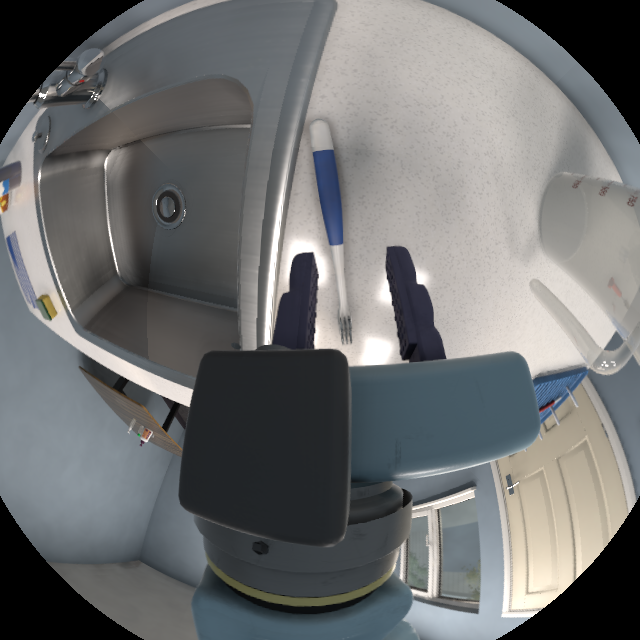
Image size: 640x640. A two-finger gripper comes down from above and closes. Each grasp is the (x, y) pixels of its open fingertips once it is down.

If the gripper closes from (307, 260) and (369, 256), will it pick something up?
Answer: Yes

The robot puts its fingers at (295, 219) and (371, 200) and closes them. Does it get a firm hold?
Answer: Yes

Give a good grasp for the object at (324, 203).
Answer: [[313, 241], [358, 236]]

